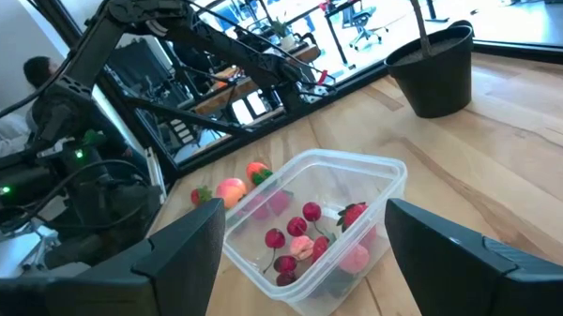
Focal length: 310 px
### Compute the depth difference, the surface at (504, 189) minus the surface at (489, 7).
-360.6 cm

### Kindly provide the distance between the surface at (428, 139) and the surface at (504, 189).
14.4 cm

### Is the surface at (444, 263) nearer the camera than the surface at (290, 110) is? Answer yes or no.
yes

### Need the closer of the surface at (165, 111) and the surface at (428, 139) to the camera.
the surface at (428, 139)

